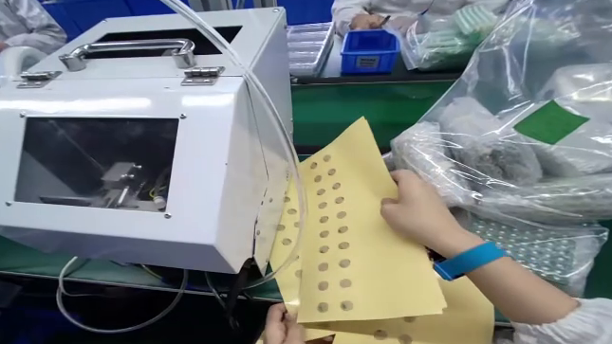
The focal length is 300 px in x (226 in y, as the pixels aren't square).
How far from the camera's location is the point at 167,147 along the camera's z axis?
8.32 inches

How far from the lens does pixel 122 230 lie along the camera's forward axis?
191 mm

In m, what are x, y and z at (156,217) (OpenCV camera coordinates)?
(-0.105, 0.041, 0.193)

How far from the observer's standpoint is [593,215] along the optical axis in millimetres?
353

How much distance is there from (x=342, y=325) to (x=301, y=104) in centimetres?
78.4

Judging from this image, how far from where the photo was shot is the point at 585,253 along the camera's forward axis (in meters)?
0.351

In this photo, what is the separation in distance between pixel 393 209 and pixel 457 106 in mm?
244

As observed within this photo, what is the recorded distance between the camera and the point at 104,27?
1.128 ft

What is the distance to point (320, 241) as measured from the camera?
1.275ft

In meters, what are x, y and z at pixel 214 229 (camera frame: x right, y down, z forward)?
(-0.062, 0.051, 0.189)

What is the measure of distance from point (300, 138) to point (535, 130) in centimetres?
65.8

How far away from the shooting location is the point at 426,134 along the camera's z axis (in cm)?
39.7

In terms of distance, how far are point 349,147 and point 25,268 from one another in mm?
552

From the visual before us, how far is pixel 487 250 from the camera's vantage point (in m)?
0.268

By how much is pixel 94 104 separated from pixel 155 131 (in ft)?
0.193

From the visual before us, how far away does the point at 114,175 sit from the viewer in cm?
24.4

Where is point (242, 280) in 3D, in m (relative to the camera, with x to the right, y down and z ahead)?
(-0.075, 0.169, 0.316)

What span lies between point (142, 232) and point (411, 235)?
0.250 metres
